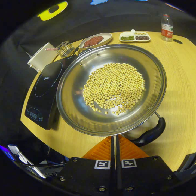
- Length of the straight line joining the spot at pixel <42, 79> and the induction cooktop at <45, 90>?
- around 107 mm
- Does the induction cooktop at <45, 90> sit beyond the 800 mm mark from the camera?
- no
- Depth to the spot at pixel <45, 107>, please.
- around 279 mm
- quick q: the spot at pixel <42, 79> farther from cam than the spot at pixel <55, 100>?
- yes
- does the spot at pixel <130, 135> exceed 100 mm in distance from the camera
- yes
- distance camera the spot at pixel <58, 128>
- around 291 mm
